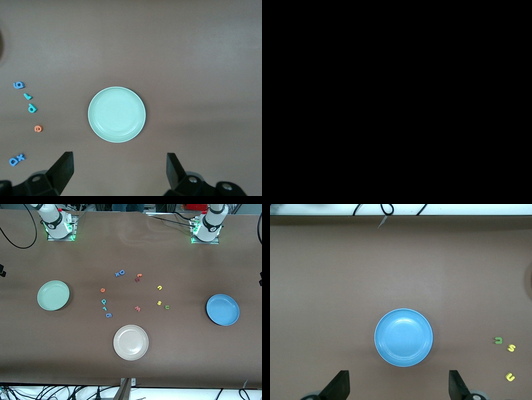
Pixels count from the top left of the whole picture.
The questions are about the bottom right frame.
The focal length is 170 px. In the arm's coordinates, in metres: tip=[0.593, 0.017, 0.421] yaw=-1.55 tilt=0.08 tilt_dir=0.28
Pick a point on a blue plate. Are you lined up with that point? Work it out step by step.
Blue plate: at (403, 338)
Going straight down, the gripper lands at: (410, 326)
Offset right in the picture ~ -0.024 m
Offset up in the picture ~ -0.041 m
Picture right, in the arm's axes = (cos(yaw), sin(yaw)) = (cos(-1.55), sin(-1.55)) = (0.021, -1.000)
Picture up, in the arm's axes = (-sin(yaw), cos(yaw)) = (1.000, 0.021)
Move = offset right * picture right + offset up * picture up = -0.024 * (0.021, -1.000) + (-0.041) * (1.000, 0.021) = (-0.042, 0.023) m
New position = tip + move = (0.593, 0.017) + (-0.042, 0.023) = (0.551, 0.040) m
Length of the move = sqrt((-0.042)**2 + 0.023**2) = 0.048 m
Lined up (within 0.02 m)? 0.048 >= 0.02, so no
